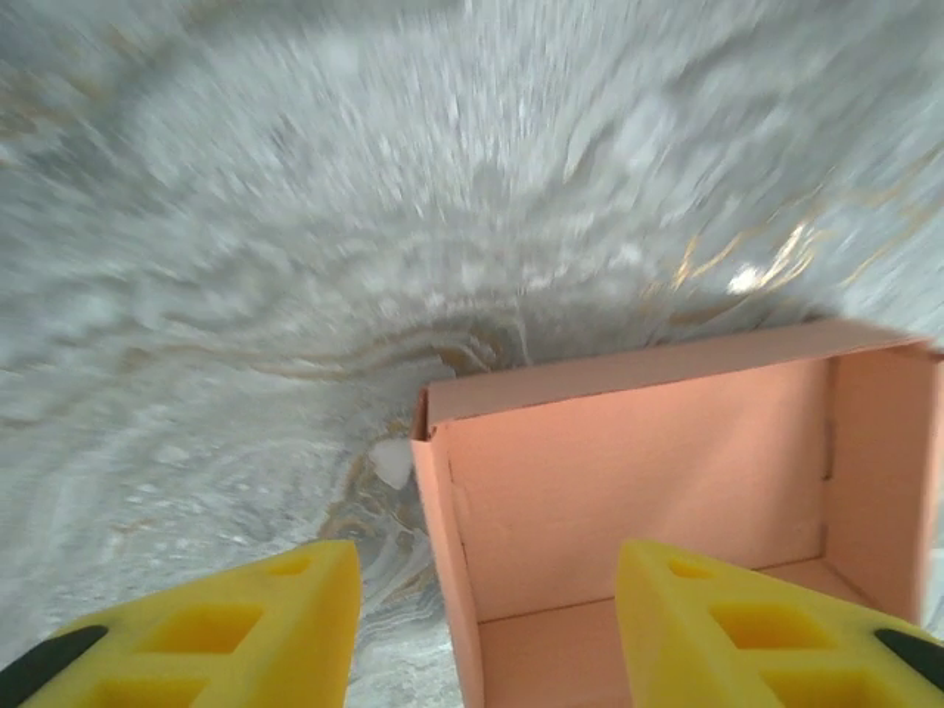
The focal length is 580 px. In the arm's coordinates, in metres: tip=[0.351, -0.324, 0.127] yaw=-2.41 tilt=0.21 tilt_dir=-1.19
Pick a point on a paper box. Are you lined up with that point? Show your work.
Paper box: pixel (651, 472)
Where the gripper would land: (467, 411)
Error right in the image ≈ 0.069 m
Error up in the image ≈ -0.036 m
Image right, in the arm's axes = (cos(yaw), sin(yaw)) = (cos(-2.41), sin(-2.41)) = (-0.744, -0.668)
Image up, in the arm's axes = (-sin(yaw), cos(yaw)) = (0.668, -0.744)
Move = error right × image right + error up × image up = 0.069 × (-0.744, -0.668) + (-0.036) × (0.668, -0.744) = (-0.075, -0.019) m
New position = tip + move = (0.351, -0.324) + (-0.075, -0.019) = (0.276, -0.343) m
Distance to move = √((-0.075)² + (-0.019)²) = 0.077 m
Lined up (within 0.02 m)? 0.077 ≥ 0.02, so no
